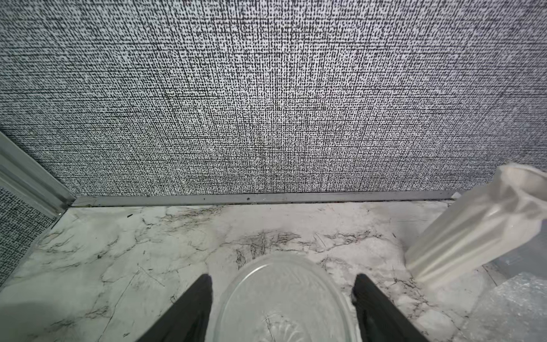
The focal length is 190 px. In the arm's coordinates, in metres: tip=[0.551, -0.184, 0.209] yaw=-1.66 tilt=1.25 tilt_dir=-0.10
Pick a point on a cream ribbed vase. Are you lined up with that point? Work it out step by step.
Cream ribbed vase: at (493, 220)
Spot straight below the gripper: (275, 338)
Error right in the picture ≈ 0.205 m
Error up in the picture ≈ 0.067 m
Picture right, in the arm's axes = (cos(yaw), sin(yaw)) = (cos(-1.66), sin(-1.66)) = (-0.089, -0.996)
Picture up, in the arm's axes = (-sin(yaw), cos(yaw)) = (0.996, -0.089)
Move = error right × picture right + error up × picture up = 0.205 × (-0.089, -0.996) + 0.067 × (0.996, -0.089) = (0.048, -0.210) m
Goal = tip + move = (0.551, -0.184) + (0.048, -0.210) = (0.599, -0.394) m
Length of the move = √(0.048² + (-0.210)²) = 0.215 m
Lined up (within 0.02 m)? 0.215 ≥ 0.02, so no
